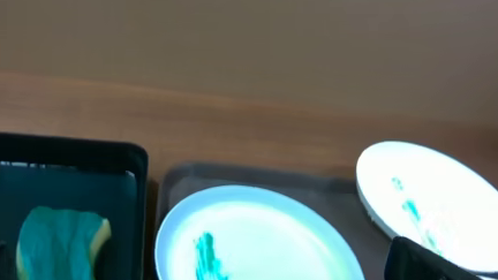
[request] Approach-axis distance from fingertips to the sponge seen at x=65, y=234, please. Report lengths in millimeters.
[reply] 164 millimeters
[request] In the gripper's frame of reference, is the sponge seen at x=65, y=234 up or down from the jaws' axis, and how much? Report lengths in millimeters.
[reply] down 142 millimeters
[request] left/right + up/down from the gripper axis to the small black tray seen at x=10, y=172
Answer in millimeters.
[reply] left 201 millimeters, down 147 millimeters
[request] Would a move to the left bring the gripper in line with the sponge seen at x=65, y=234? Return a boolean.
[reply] true
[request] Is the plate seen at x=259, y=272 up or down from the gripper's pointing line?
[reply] down
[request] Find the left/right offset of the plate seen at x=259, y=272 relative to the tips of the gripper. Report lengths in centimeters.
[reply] right 5.4 centimeters
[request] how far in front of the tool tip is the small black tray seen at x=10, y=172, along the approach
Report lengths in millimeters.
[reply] 263 millimeters
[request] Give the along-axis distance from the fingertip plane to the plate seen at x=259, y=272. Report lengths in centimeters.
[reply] 17.2 centimeters
